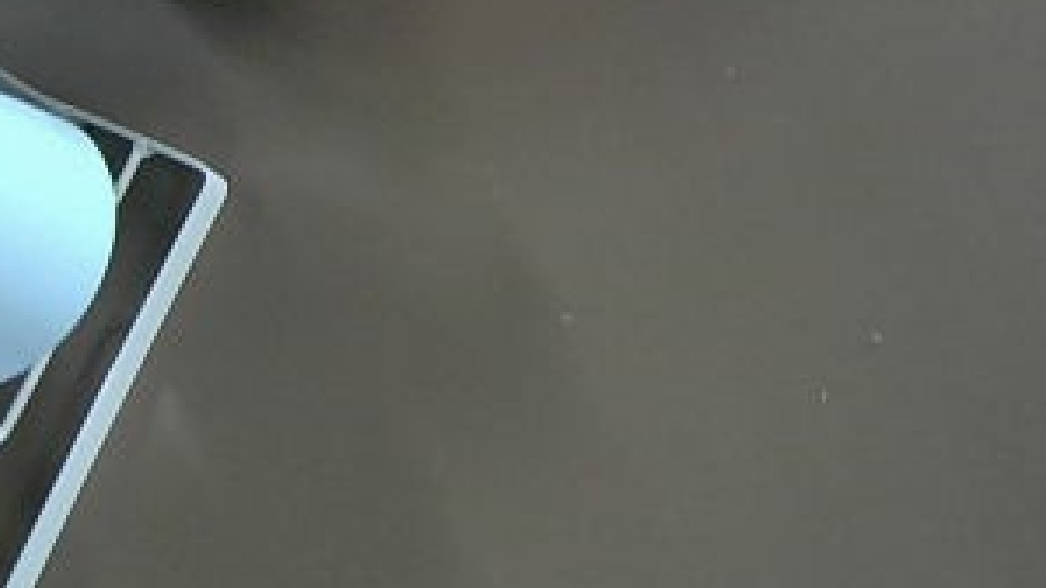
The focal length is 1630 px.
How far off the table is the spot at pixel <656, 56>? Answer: 0.000 m
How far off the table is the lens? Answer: 0.473 m
